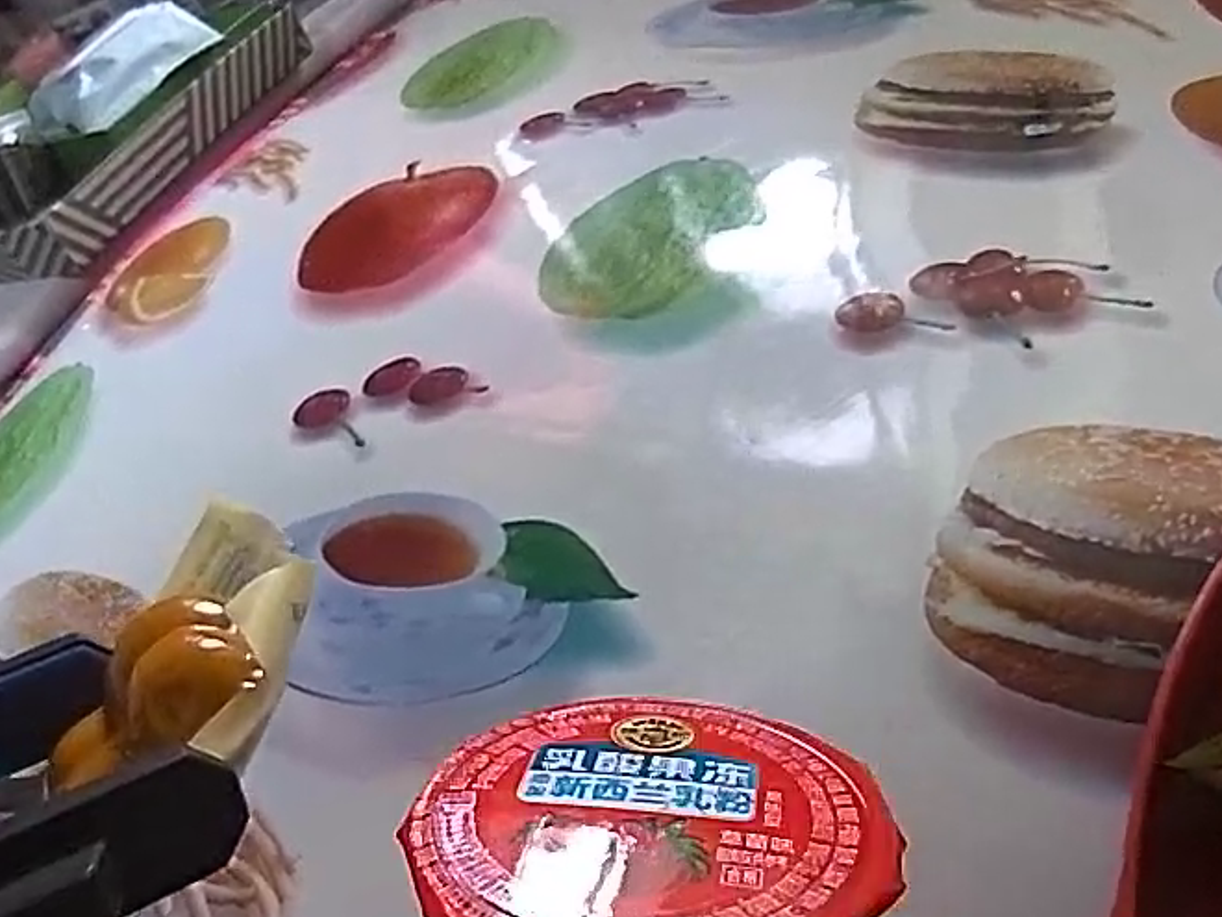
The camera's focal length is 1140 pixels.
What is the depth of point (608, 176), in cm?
39.6
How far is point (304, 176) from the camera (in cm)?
47.4
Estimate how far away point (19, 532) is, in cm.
36.8
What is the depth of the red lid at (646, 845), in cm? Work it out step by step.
Actual size ≈ 4.7 cm
Opposite edges: (403, 826), (901, 866)
Apparent size = √((901 - 403)² + (866 - 826)²) = 500 px
Depth = focal length × actual size / apparent size = 1140 × 4.7 / 500 = 10.7 cm
